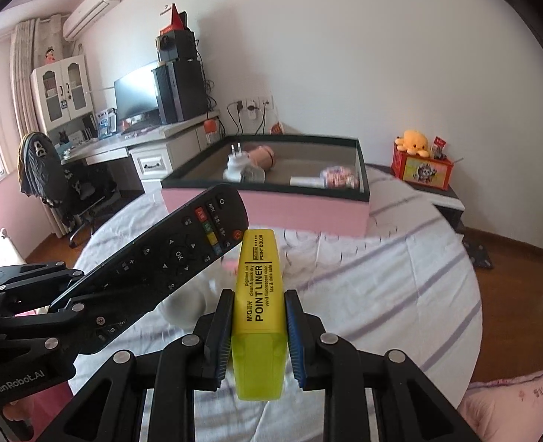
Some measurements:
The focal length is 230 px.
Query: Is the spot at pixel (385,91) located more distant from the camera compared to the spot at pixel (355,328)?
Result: yep
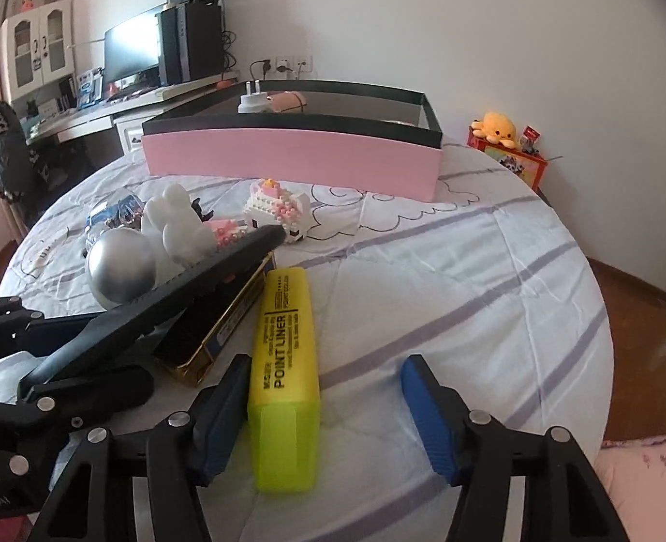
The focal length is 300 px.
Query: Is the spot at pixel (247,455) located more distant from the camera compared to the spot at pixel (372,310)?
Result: nope
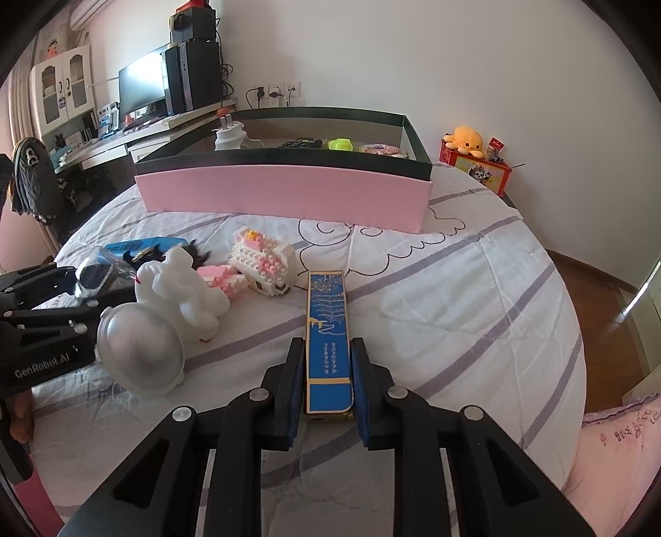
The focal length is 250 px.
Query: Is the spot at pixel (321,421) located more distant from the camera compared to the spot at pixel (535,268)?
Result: nope
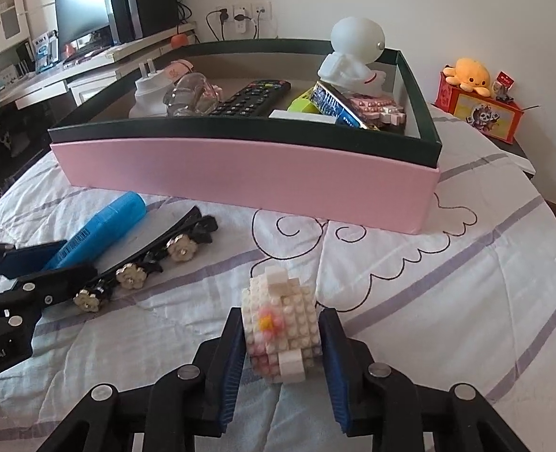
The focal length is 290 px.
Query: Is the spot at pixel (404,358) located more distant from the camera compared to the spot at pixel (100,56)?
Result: nope
